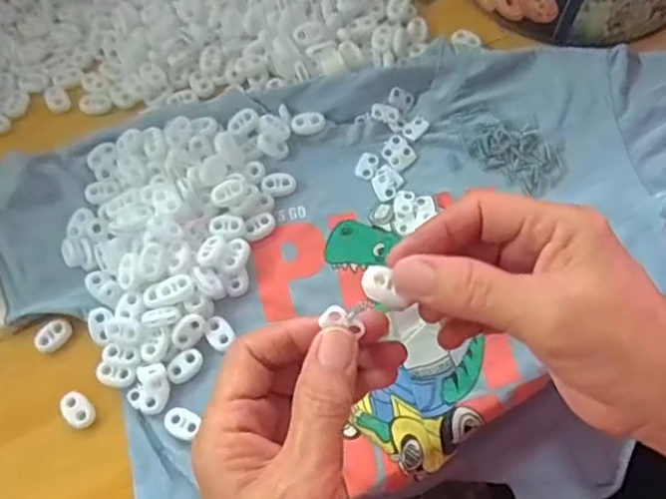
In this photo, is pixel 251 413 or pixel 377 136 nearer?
pixel 251 413

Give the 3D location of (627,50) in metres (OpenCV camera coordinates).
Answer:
(0.204, -0.137, 0.419)

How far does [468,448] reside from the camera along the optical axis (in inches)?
16.79

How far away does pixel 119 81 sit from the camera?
0.43m

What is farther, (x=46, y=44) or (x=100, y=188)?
(x=46, y=44)

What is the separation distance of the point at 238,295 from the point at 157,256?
0.177ft

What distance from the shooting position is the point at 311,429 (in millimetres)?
226

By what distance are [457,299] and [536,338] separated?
0.03 metres

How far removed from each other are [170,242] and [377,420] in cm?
16.0

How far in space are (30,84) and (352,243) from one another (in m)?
0.27

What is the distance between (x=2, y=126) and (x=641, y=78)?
44.5 cm

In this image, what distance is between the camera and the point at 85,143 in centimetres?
41.6

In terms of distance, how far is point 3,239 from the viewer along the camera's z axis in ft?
1.27

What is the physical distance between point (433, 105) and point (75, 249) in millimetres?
253

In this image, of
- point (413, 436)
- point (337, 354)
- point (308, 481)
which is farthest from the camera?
point (413, 436)

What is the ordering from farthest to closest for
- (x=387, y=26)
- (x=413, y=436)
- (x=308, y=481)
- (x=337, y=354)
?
(x=387, y=26), (x=413, y=436), (x=337, y=354), (x=308, y=481)

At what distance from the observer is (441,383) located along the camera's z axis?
0.35m

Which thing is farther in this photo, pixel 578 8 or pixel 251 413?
pixel 578 8

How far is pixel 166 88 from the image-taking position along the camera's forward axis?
42.8cm

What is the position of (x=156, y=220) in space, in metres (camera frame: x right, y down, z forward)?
(-0.106, -0.018, 0.364)

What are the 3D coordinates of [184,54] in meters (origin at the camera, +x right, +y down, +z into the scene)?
(-0.105, -0.138, 0.430)

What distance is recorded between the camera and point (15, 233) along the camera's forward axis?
0.39 m

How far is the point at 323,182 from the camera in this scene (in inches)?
15.69
